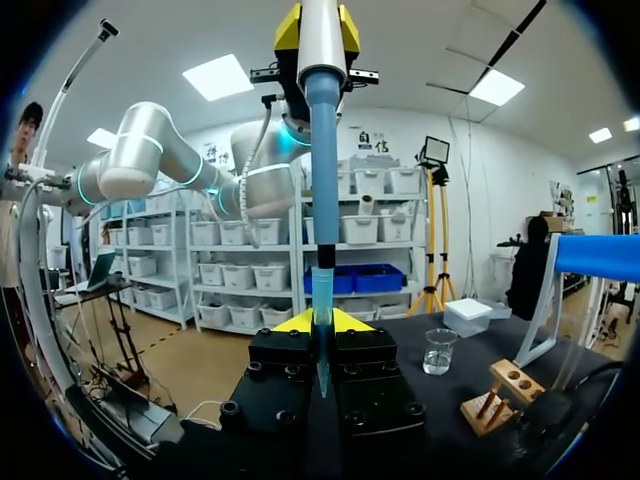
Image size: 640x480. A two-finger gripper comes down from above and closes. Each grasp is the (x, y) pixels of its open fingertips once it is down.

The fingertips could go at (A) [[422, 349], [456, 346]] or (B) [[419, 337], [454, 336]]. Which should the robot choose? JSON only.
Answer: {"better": "A", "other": "misses"}

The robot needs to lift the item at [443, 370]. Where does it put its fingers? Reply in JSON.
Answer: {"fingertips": [[419, 346], [459, 349]]}

